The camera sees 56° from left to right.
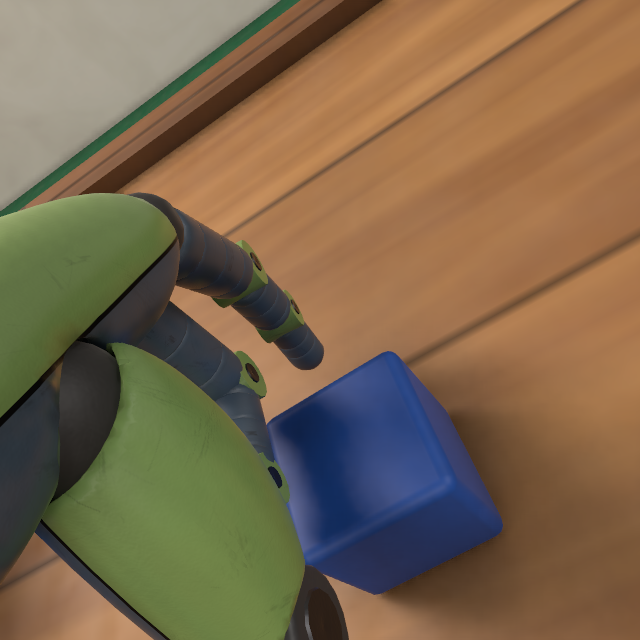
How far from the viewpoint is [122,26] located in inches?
101.66

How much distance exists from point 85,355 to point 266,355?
0.201 m

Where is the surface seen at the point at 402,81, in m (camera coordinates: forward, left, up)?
(0.337, -0.046, 0.133)

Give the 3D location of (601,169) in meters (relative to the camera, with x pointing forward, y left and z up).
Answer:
(0.240, -0.112, 0.060)

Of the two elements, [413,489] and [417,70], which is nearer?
[413,489]

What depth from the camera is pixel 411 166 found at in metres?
0.297

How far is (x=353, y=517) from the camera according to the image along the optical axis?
6.38 inches

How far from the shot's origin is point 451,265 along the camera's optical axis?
0.254m

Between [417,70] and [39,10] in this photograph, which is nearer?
[417,70]

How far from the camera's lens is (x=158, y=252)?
0.353ft

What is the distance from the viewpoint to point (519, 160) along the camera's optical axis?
264 mm

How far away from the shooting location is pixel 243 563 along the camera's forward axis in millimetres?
86

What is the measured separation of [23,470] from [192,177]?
35.7 centimetres

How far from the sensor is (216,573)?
3.30 inches

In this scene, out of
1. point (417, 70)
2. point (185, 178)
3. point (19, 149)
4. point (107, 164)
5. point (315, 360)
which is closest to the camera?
point (315, 360)

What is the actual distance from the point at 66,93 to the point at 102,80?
17.3cm

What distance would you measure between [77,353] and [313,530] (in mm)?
106

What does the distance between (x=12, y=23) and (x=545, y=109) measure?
282.1 centimetres

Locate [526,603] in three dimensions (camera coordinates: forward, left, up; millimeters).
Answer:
(176, -60, -83)

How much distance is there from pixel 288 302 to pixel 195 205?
0.651 feet

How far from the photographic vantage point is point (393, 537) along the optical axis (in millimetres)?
165

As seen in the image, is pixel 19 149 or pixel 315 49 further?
pixel 19 149

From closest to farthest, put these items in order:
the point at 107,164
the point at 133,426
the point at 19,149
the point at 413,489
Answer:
the point at 133,426, the point at 413,489, the point at 107,164, the point at 19,149
